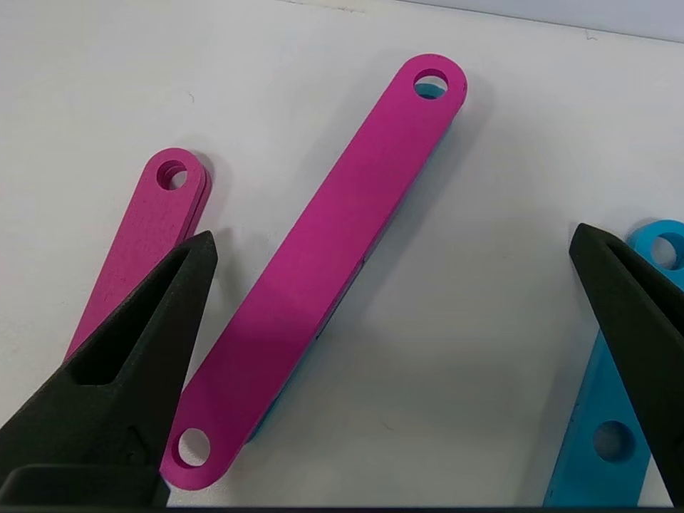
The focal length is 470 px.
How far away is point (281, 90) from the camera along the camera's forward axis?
0.145 metres

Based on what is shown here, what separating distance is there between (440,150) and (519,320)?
54 mm

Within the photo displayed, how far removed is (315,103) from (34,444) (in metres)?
0.111

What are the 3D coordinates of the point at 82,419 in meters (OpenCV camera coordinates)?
(-0.040, 0.025, 0.072)

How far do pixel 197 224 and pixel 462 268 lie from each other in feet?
0.255

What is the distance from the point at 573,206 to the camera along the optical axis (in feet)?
0.424

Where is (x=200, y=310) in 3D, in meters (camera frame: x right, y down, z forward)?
(-0.035, 0.013, 0.117)

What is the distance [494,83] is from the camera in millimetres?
139

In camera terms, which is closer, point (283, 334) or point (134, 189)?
point (283, 334)

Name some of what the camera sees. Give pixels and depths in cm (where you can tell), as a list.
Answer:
- blue strip (618, 399)
- pink strip (326, 263): 11.9 cm

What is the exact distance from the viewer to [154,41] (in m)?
0.153

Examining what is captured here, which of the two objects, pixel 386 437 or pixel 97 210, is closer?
pixel 386 437

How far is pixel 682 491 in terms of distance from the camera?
7.9 centimetres

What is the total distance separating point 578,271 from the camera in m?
0.120

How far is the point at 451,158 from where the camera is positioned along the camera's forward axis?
135 millimetres

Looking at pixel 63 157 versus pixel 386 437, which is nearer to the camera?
pixel 386 437

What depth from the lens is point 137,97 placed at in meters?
0.149

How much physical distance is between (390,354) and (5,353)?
11.1 centimetres
